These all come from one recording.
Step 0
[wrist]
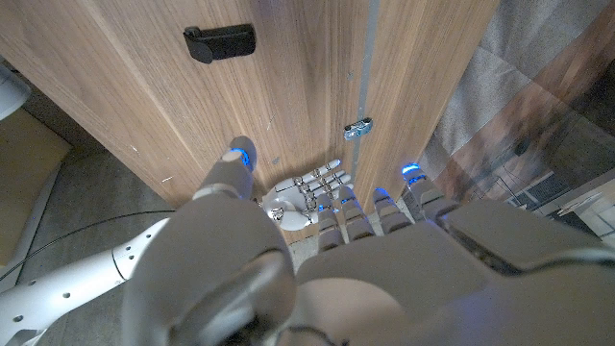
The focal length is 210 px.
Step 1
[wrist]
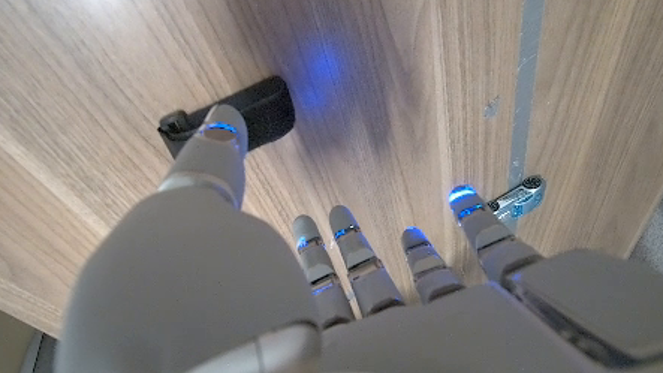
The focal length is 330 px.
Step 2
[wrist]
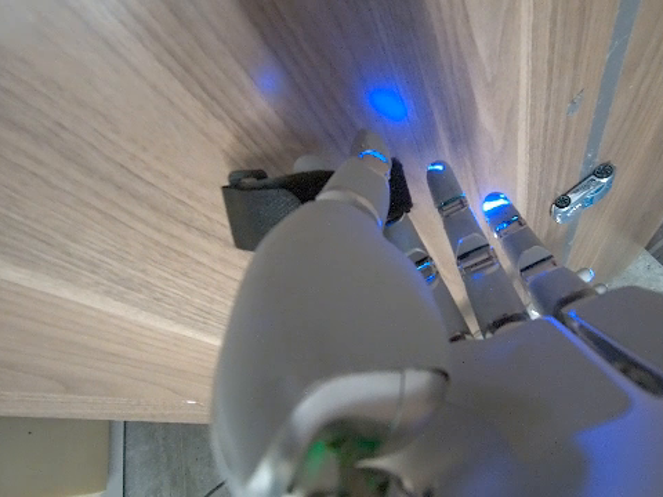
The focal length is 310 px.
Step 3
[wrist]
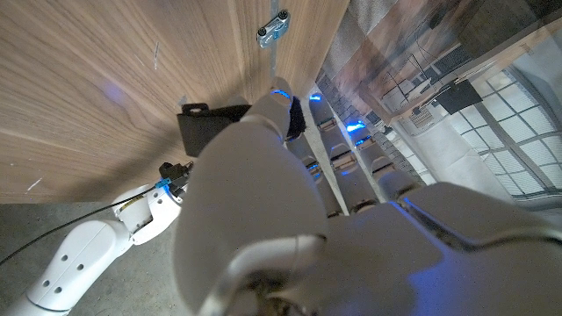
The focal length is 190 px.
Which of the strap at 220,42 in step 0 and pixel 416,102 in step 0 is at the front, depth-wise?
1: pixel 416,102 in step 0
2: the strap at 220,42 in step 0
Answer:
2
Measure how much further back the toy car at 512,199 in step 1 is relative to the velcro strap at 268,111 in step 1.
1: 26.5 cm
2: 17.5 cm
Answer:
2
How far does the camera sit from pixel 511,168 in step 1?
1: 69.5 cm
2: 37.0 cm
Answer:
2
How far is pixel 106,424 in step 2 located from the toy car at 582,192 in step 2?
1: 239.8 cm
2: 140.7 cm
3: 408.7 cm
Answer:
2
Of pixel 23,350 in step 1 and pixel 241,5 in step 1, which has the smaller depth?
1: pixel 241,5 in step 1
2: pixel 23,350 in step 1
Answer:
1
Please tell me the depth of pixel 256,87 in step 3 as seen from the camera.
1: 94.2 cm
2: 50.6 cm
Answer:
2
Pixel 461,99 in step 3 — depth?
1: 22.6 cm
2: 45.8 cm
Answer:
2
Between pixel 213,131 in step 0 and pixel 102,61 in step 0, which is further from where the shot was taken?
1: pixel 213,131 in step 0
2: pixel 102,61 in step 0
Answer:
1
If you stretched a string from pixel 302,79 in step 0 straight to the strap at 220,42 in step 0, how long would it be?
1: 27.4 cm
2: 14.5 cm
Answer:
2
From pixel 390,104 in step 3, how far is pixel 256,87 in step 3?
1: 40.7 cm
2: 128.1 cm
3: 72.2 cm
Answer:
1
